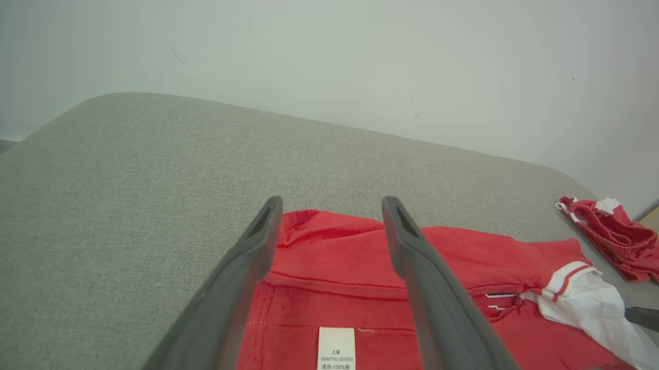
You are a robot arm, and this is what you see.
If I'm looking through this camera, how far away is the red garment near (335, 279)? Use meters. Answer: 0.182 m.
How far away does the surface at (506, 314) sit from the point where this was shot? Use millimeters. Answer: 225 mm.
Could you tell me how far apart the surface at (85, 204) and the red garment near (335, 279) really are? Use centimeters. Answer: 23.1 cm.
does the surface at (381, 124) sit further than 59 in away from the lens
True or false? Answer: False.
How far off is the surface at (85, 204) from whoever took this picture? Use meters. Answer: 0.217 m.
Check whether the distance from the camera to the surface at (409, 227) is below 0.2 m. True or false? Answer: True.
